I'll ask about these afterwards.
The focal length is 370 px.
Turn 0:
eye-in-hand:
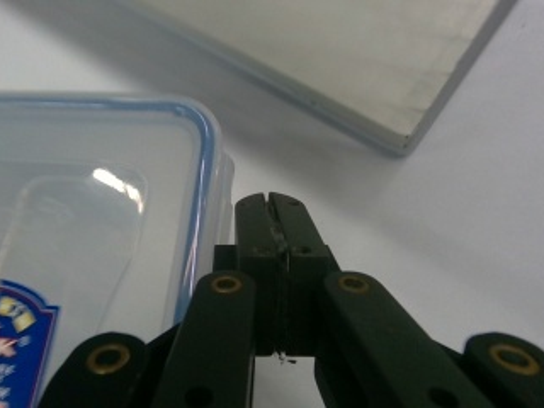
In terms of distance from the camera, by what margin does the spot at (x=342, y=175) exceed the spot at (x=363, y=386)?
13.3 centimetres.
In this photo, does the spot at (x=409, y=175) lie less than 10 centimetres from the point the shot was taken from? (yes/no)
No.
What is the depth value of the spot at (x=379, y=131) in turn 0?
19.0 centimetres.
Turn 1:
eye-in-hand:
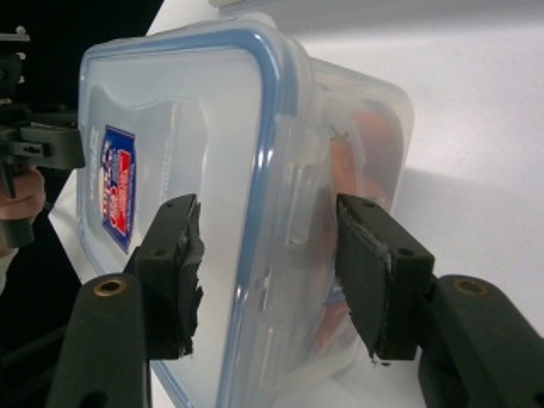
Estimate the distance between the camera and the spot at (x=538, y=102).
14.8 centimetres.
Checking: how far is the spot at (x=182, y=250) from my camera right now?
7.7 centimetres.
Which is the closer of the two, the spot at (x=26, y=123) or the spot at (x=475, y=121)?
The spot at (x=475, y=121).
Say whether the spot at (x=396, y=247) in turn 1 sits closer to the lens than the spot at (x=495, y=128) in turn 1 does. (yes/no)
Yes.
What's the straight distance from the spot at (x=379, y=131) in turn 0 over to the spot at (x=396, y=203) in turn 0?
3.7 centimetres.
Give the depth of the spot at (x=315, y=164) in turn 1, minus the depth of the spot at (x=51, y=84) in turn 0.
-12.9 centimetres.
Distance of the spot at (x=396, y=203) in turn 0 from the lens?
18.4 centimetres.
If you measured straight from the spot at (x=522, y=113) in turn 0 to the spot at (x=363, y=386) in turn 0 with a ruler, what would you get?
19.7 centimetres.
